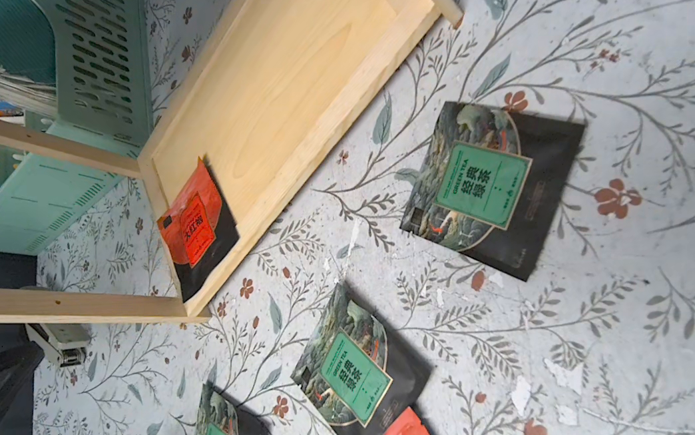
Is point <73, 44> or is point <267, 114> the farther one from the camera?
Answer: Point <73, 44>.
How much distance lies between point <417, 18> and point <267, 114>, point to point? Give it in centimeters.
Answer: About 13.5 centimetres.
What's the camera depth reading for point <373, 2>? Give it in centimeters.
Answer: About 30.4 centimetres.
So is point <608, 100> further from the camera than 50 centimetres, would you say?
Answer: No.
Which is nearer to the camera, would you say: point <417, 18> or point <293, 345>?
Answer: Point <417, 18>.
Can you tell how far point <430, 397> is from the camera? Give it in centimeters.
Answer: About 25.4 centimetres.
